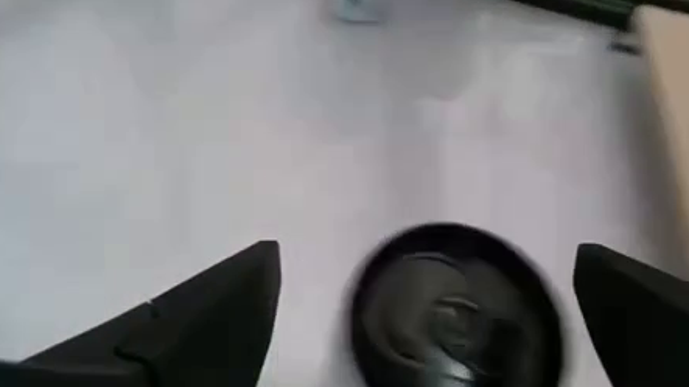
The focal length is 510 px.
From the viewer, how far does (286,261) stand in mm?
298

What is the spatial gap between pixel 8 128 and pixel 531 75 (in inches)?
15.17

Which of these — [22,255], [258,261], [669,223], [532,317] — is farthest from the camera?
[669,223]

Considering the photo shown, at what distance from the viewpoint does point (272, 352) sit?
26.7 centimetres

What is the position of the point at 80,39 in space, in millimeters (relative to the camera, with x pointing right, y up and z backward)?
(-194, 114, -381)

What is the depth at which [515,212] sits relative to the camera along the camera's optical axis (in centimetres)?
33.6

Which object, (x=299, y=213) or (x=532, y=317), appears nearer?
(x=532, y=317)

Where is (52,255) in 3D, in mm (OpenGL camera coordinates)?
(-158, -33, -284)

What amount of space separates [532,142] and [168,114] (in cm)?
26.5

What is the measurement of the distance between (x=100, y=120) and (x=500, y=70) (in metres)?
0.308

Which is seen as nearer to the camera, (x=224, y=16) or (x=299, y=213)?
(x=299, y=213)

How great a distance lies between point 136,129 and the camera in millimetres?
341

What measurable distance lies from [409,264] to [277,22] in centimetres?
34.2

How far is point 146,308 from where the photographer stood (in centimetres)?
7.6

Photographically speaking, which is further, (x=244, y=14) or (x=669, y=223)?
(x=244, y=14)

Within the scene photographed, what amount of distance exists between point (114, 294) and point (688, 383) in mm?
269

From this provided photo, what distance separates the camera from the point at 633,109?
408 millimetres

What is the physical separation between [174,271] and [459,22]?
32.6 cm

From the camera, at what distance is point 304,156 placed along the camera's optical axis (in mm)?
344

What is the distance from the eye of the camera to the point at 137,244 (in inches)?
11.56

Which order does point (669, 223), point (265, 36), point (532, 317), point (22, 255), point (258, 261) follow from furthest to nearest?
point (265, 36), point (669, 223), point (22, 255), point (532, 317), point (258, 261)

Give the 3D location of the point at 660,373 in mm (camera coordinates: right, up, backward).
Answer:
(49, -28, -75)

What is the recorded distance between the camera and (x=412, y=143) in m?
0.361
